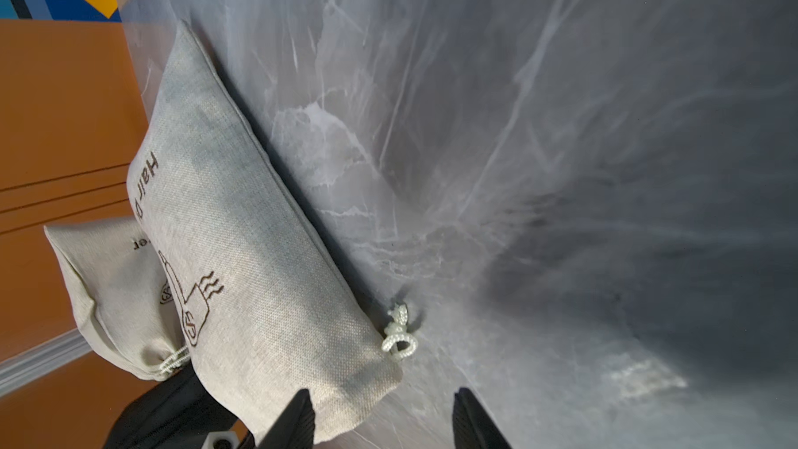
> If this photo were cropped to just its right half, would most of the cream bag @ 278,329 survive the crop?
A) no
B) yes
A) no
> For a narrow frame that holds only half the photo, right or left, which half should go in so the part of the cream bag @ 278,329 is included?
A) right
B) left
B) left
